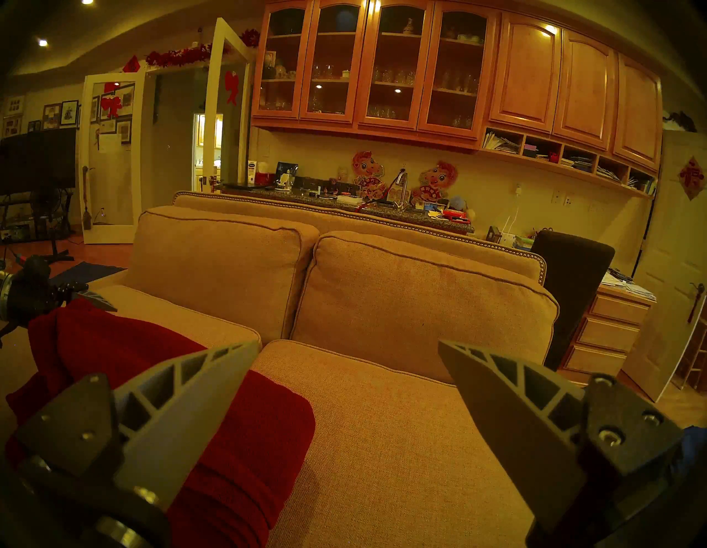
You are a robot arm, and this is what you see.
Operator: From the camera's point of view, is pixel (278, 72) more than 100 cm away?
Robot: yep
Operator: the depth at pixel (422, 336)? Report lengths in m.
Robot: 0.600 m
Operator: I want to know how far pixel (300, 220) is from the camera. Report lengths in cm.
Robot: 88.2 cm
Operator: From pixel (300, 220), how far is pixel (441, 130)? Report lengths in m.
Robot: 1.347 m
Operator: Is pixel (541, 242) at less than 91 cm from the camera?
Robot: nope
